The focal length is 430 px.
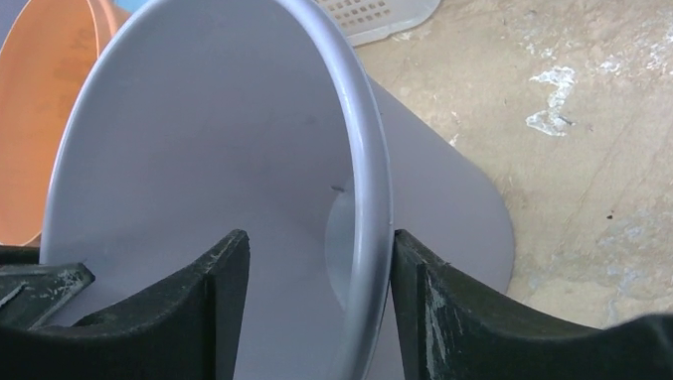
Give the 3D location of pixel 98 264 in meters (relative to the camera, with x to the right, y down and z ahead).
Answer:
(-0.153, 0.048, 0.270)

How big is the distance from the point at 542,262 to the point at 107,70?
0.341 metres

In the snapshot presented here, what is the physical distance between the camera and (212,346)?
98 millimetres

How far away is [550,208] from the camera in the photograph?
35.3cm

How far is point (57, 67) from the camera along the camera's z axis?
17.68 inches

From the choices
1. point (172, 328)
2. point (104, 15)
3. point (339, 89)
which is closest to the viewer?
point (172, 328)

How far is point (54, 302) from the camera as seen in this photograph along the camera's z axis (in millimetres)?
242

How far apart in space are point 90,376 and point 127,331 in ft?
0.035

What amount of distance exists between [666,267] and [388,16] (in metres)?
0.324

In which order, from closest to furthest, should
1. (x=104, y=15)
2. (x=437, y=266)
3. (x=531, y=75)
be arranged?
(x=437, y=266)
(x=104, y=15)
(x=531, y=75)

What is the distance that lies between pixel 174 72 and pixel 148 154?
0.199 ft

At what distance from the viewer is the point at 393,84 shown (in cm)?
44.8

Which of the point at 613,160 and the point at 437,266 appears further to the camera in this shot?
the point at 613,160

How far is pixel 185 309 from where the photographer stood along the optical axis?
0.081 metres

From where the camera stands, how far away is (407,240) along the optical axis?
0.130m

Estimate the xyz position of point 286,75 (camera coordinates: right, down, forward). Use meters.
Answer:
(-0.029, -0.065, 0.247)

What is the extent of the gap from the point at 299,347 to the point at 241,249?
0.163 m

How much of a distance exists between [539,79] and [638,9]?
8.3cm

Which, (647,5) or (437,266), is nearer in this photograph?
(437,266)

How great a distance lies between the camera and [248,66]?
0.806 ft

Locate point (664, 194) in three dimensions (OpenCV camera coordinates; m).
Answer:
(0.235, 0.004, 0.314)

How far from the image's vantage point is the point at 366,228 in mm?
137

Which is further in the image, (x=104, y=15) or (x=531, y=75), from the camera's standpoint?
(x=531, y=75)
